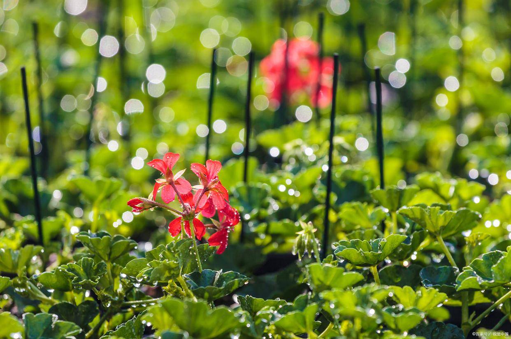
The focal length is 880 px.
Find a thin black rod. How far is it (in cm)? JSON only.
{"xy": [330, 157], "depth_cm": 80.1}
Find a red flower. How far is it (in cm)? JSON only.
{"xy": [298, 71], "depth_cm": 131.1}
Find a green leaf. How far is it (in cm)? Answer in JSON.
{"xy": [442, 219], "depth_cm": 72.2}
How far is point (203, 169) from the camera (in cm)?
70.2
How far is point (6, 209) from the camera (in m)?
0.929
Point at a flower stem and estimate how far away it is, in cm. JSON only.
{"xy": [196, 247], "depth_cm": 68.2}
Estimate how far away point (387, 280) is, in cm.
74.7
